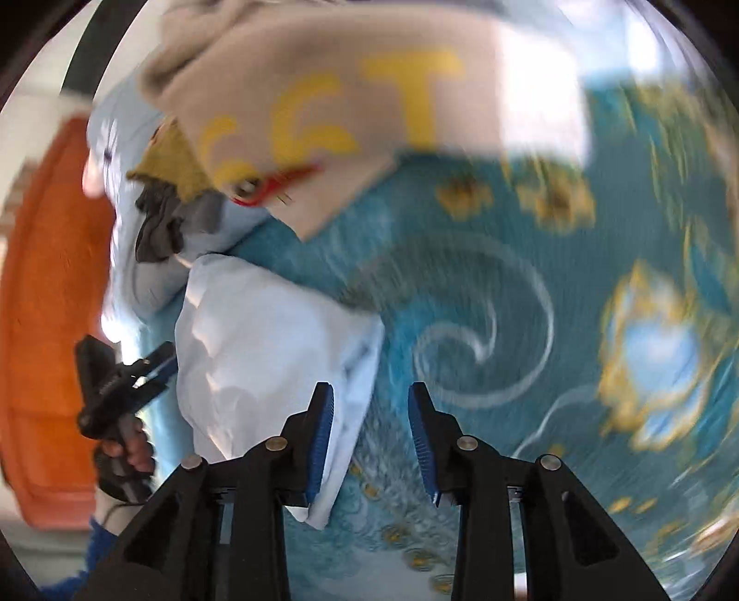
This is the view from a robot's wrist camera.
the point at (573, 469) distance from viewpoint: 96 mm
the point at (199, 251) distance to camera: 258 mm
closer one (the point at (416, 367), the point at (491, 348)): The point at (491, 348)
